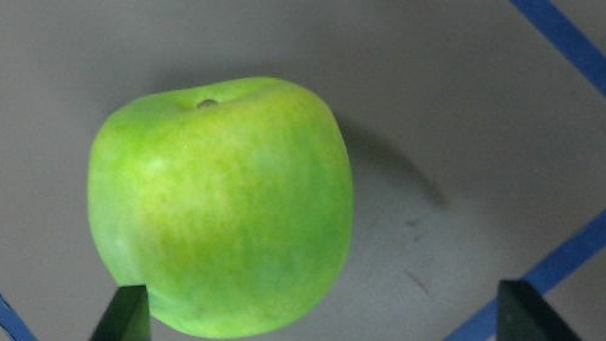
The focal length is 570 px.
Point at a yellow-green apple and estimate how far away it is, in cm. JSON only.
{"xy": [221, 207], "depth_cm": 14.5}
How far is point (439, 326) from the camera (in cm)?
20.8
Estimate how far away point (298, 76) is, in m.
0.21
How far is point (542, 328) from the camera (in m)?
0.12
